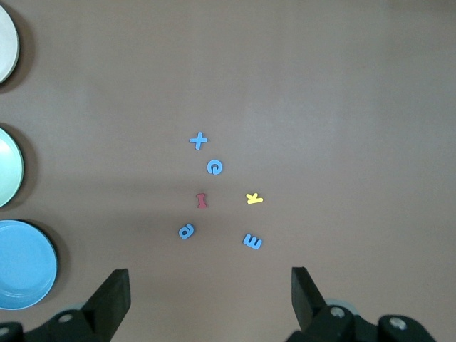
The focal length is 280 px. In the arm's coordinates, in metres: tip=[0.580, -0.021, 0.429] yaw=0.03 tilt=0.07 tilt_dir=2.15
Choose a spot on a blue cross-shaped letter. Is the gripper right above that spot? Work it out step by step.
Blue cross-shaped letter: at (198, 140)
Going straight down, the gripper lands at: (230, 189)
Gap right in the image ≈ -0.066 m
Gap up in the image ≈ 0.104 m
Image right, in the arm's axes = (cos(yaw), sin(yaw)) = (cos(0.03), sin(0.03)) = (1.000, 0.030)
Image up, in the arm's axes = (-sin(yaw), cos(yaw)) = (-0.030, 1.000)
Move = gap right * image right + gap up * image up = -0.066 * (1.000, 0.030) + 0.104 * (-0.030, 1.000) = (-0.069, 0.102) m
Goal = tip + move = (0.580, -0.021) + (-0.069, 0.102) = (0.511, 0.081) m
Distance to move = sqrt((-0.069)^2 + 0.102^2) = 0.123 m
Lined up (within 0.02 m)? 0.123 >= 0.02, so no
